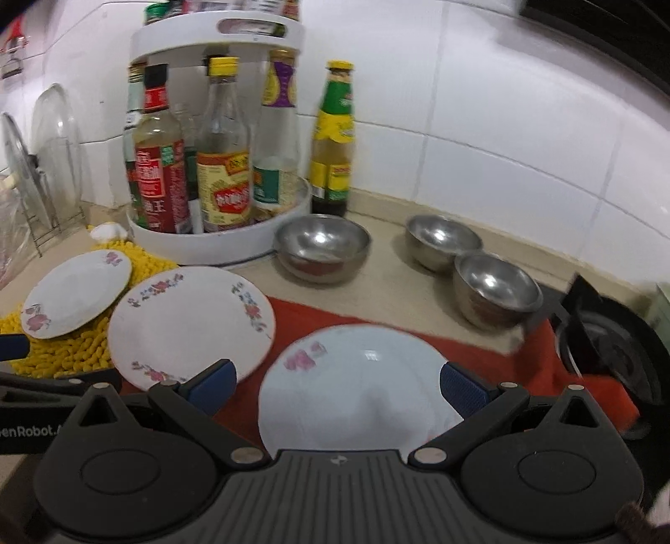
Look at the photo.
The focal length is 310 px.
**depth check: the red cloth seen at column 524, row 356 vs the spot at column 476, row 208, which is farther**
spot at column 476, row 208

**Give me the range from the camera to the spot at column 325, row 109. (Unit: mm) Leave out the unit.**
411

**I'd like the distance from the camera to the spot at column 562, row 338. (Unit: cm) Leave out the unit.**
30.7

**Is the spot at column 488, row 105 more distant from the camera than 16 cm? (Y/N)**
Y.

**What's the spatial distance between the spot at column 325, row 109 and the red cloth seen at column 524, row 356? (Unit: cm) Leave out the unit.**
42.1

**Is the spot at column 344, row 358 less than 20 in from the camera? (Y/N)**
Y.

